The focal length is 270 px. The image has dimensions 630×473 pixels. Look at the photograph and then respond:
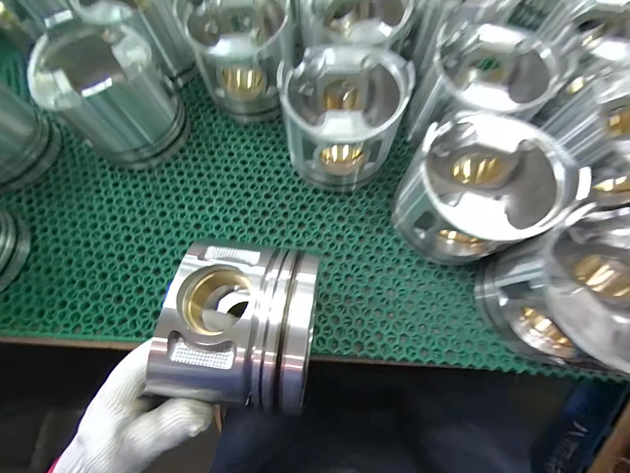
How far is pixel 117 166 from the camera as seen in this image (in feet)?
1.050

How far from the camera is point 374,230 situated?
28.9 cm

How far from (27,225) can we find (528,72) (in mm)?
535

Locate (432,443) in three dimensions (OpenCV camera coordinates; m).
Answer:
(0.153, 0.270, 0.354)

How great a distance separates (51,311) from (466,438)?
0.504m

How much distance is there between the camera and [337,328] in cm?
25.8

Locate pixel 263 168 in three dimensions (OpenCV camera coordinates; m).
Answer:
(-0.061, -0.080, 0.317)

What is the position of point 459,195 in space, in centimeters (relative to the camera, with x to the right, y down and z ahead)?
(11.1, -3.1, 20.8)

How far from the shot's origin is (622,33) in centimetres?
28.8

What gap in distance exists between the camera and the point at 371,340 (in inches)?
9.98

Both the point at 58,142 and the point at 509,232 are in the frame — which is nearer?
the point at 509,232

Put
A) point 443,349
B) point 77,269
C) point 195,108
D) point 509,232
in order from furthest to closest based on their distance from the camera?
point 195,108 → point 77,269 → point 443,349 → point 509,232

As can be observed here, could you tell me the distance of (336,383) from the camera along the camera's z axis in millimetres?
415

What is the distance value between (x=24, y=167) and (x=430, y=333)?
1.552ft

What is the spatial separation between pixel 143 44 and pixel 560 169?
38.9cm

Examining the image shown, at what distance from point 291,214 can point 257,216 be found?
0.123 ft

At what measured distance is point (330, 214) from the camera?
0.296 metres

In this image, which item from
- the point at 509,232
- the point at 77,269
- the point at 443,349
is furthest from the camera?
the point at 77,269

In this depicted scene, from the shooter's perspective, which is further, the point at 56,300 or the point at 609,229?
the point at 56,300

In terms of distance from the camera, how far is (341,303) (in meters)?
0.266

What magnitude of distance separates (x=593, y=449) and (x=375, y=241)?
0.882 m

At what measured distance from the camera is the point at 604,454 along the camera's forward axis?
2.122ft

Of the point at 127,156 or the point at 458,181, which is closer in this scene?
the point at 458,181
